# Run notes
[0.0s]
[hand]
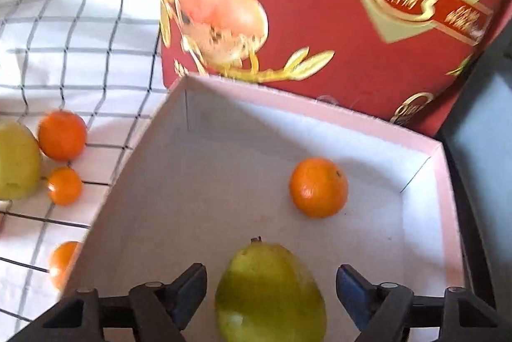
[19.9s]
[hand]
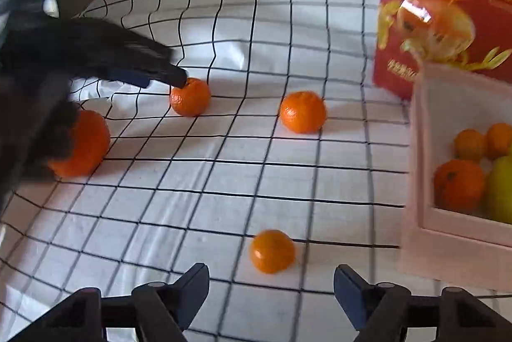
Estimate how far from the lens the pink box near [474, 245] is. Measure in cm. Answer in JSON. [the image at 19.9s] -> {"result_cm": 14.9}
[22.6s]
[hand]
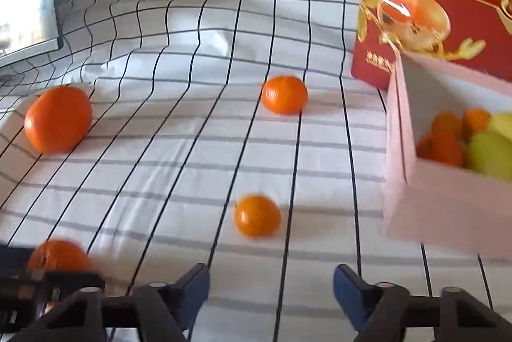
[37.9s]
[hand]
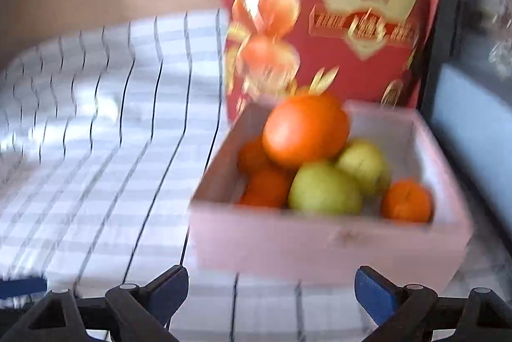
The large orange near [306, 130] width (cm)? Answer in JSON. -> {"result_cm": 8.1}
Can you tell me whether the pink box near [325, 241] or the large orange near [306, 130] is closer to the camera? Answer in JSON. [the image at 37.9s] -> {"result": "pink box"}
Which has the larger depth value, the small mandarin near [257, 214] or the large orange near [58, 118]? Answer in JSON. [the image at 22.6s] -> {"result": "large orange"}
